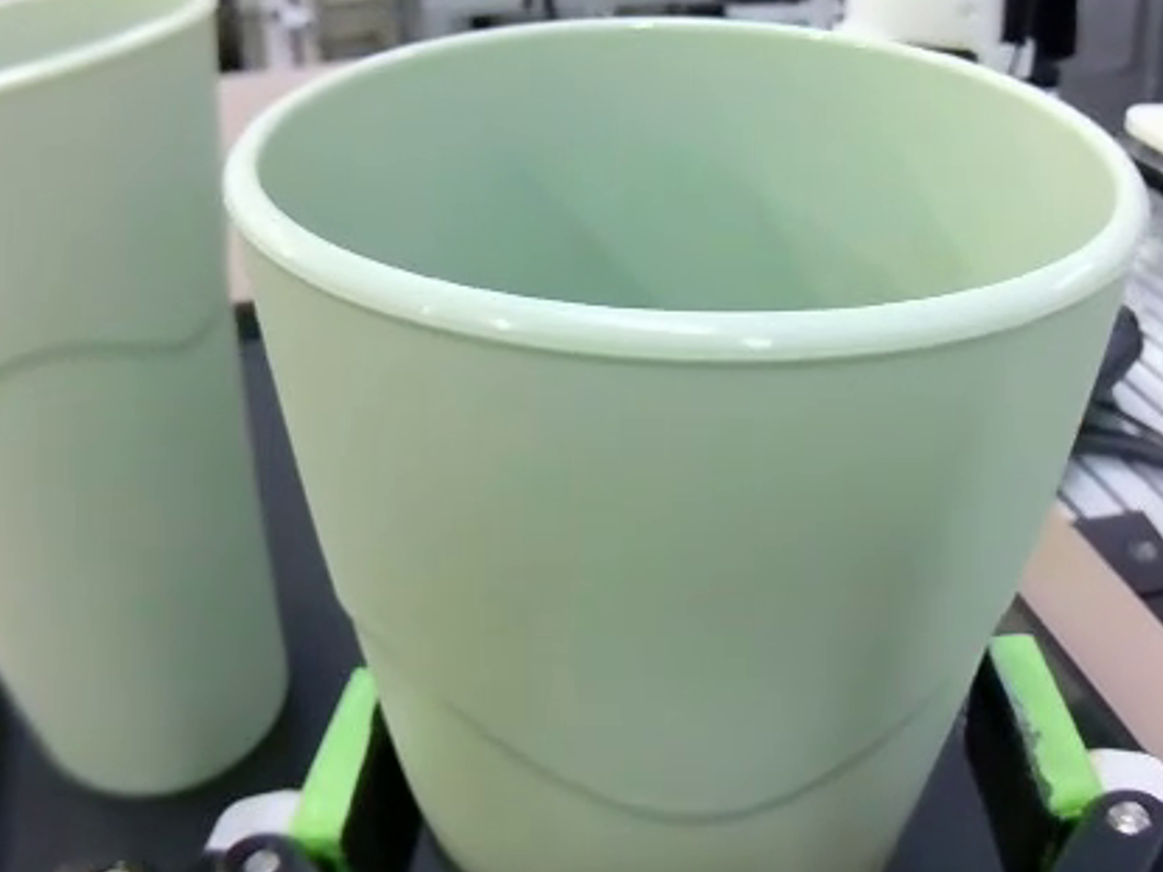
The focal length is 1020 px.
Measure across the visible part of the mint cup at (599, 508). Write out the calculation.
Physical size ≈ 5.8 cm
Edges: (312, 508), (1046, 508)
Size in pixels = 1046 − 312 = 734 px
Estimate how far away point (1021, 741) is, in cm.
10.6
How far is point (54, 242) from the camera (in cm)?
13.1
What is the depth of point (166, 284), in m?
0.153
